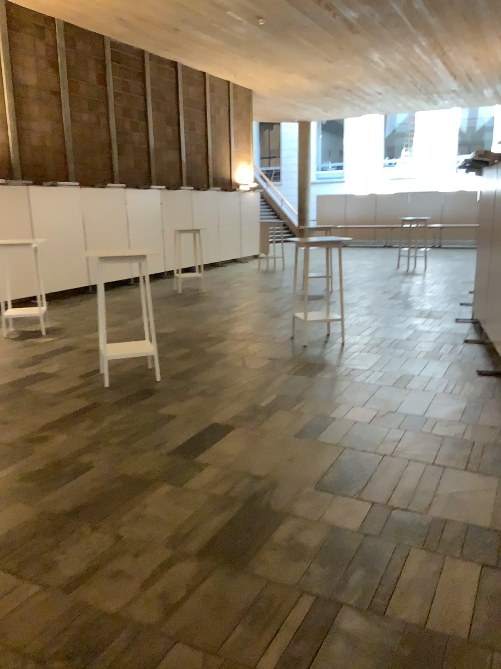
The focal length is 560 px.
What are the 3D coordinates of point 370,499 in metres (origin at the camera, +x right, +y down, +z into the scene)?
(0.65, 0.93, 3.01)

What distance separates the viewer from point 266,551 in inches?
101

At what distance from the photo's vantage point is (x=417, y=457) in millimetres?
3514

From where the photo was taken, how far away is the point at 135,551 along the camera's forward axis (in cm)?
257

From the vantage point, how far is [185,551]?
257 centimetres

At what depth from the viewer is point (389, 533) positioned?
2.70 metres

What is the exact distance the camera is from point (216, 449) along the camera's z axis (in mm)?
3639

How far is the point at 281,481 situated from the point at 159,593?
1106mm

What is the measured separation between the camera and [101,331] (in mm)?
4984

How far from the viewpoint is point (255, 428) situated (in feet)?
13.0

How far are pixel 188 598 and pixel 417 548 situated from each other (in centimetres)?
107

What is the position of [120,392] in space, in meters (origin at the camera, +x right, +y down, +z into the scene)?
(-1.10, 0.55, 4.74)

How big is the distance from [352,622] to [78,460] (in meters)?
2.03

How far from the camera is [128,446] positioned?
3.68 metres

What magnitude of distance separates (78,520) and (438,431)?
2459mm

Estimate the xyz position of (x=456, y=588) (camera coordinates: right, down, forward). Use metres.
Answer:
(0.86, 1.08, 2.32)

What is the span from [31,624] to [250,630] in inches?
33.1
